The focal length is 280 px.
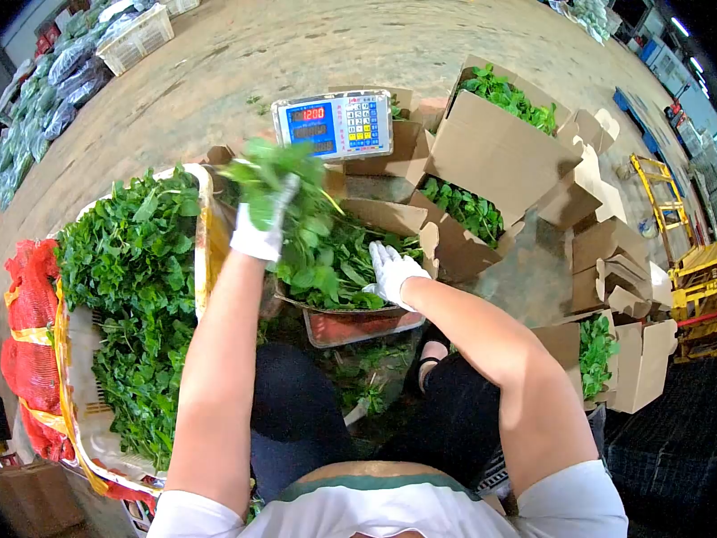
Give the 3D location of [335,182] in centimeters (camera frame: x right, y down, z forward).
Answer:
(-6.2, -23.6, 72.4)

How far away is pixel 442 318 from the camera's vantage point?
0.334 m

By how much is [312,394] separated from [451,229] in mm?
538

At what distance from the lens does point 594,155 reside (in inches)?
24.15

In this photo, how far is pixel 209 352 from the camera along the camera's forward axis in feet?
0.769

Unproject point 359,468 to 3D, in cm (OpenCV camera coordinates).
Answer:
(0.4, 20.2, 22.6)

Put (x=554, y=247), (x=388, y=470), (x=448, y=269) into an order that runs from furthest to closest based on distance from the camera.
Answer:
(x=554, y=247)
(x=448, y=269)
(x=388, y=470)

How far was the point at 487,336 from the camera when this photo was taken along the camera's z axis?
0.275 meters

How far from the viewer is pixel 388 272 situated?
469 mm

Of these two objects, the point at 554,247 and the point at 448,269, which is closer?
the point at 448,269

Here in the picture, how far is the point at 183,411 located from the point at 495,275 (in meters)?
0.786

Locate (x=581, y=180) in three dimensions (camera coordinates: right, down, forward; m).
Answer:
(0.692, -0.274, 0.606)

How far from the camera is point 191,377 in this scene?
0.726ft

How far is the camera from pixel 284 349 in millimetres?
691

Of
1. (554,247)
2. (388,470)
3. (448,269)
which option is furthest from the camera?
(554,247)

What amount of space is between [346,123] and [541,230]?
2.667 feet

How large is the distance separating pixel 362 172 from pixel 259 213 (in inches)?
23.98

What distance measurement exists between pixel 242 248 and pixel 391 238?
0.321 metres

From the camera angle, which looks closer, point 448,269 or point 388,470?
point 388,470

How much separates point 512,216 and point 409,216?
1.103 feet

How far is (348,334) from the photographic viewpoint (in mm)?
638

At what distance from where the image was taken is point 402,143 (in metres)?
0.734
